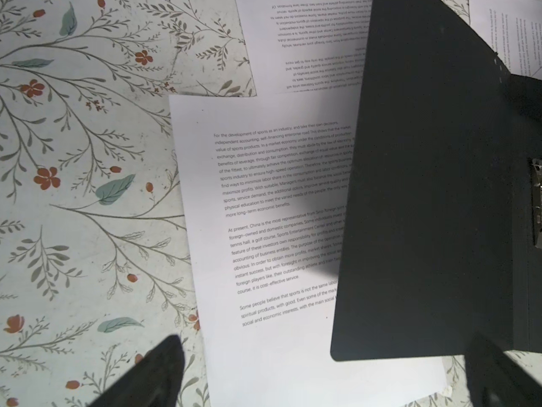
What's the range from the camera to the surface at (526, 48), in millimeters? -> 315 mm
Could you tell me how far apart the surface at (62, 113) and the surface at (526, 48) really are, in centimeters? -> 53.0 cm
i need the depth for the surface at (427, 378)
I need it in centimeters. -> 25.7 cm
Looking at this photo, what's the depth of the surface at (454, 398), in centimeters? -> 25.5 cm
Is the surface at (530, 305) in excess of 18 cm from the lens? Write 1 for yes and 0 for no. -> 1
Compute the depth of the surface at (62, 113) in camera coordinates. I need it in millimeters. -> 280 mm
